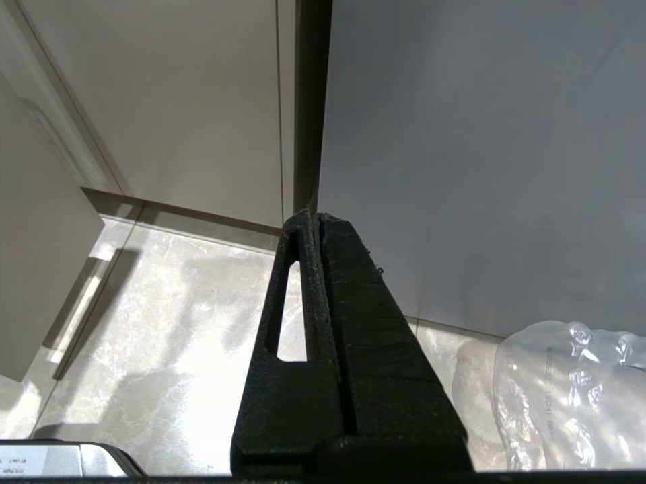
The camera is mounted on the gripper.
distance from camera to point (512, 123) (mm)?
about 394 millimeters
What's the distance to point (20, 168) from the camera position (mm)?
about 570 millimeters
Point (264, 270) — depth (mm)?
about 870 millimeters
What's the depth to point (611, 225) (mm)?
about 470 millimeters
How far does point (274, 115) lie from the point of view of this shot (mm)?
about 568 millimeters
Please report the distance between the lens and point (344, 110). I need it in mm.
about 435 millimeters
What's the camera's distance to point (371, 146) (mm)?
about 471 millimeters
